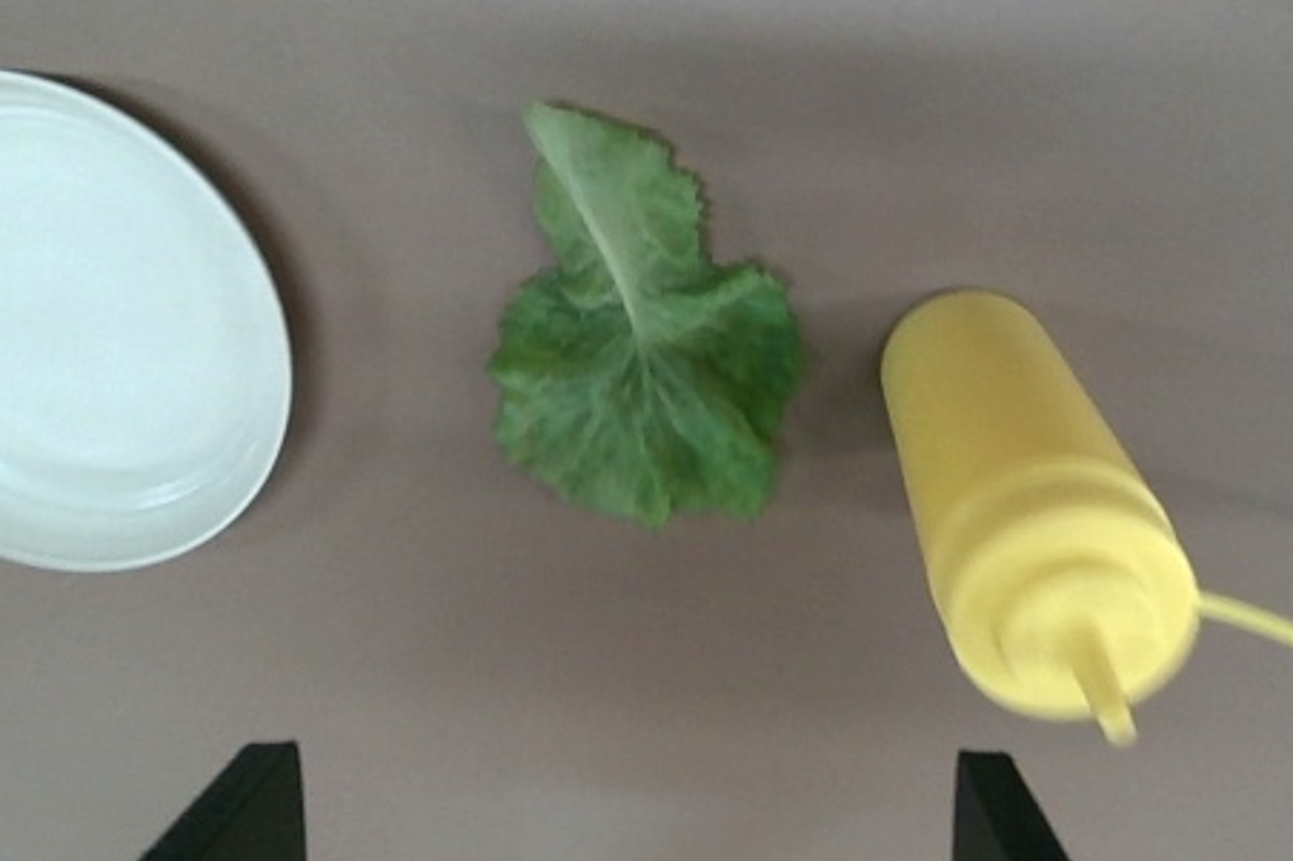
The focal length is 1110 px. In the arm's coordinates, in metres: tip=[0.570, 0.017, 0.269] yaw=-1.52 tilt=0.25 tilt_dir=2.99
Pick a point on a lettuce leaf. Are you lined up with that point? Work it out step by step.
Lettuce leaf: pixel (642, 327)
Where the gripper would land: (710, 291)
Gap right in the picture ≈ -0.025 m
Gap up in the picture ≈ -0.014 m
Picture right, in the arm's axes = (cos(yaw), sin(yaw)) = (cos(-1.52), sin(-1.52)) = (0.051, -0.999)
Picture up, in the arm's axes = (-sin(yaw), cos(yaw)) = (0.999, 0.051)
Move = gap right · picture right + gap up · picture up = -0.025 · (0.051, -0.999) + (-0.014) · (0.999, 0.051) = (-0.015, 0.024) m
Target = tip + move = (0.570, 0.017) + (-0.015, 0.024) = (0.555, 0.041) m
Distance to move = √((-0.015)² + 0.024²) = 0.028 m
Lined up (within 0.02 m)? 0.028 ≥ 0.02, so no
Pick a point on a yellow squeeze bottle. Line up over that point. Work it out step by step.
Yellow squeeze bottle: pixel (1036, 499)
Where the gripper would land: (710, 291)
Gap right in the picture ≈ 0.086 m
Gap up in the picture ≈ -0.011 m
Picture right, in the arm's axes = (cos(yaw), sin(yaw)) = (cos(-1.52), sin(-1.52)) = (0.051, -0.999)
Picture up, in the arm's axes = (-sin(yaw), cos(yaw)) = (0.999, 0.051)
Move = gap right · picture right + gap up · picture up = 0.086 · (0.051, -0.999) + (-0.011) · (0.999, 0.051) = (-0.007, -0.086) m
Target = tip + move = (0.570, 0.017) + (-0.007, -0.086) = (0.563, -0.069) m
Distance to move = √((-0.007)² + (-0.086)²) = 0.086 m
Already lined up (within 0.02 m)? 0.086 ≥ 0.02, so no
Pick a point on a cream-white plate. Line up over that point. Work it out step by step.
Cream-white plate: pixel (24, 316)
Where the gripper would land: (710, 291)
Gap right in the picture ≈ -0.269 m
Gap up in the picture ≈ -0.013 m
Picture right, in the arm's axes = (cos(yaw), sin(yaw)) = (cos(-1.52), sin(-1.52)) = (0.051, -0.999)
Picture up, in the arm's axes = (-sin(yaw), cos(yaw)) = (0.999, 0.051)
Move = gap right · picture right + gap up · picture up = -0.269 · (0.051, -0.999) + (-0.013) · (0.999, 0.051) = (-0.027, 0.268) m
Target = tip + move = (0.570, 0.017) + (-0.027, 0.268) = (0.543, 0.285) m
Distance to move = √((-0.027)² + 0.268²) = 0.269 m
Already lined up (within 0.02 m)? 0.269 ≥ 0.02, so no
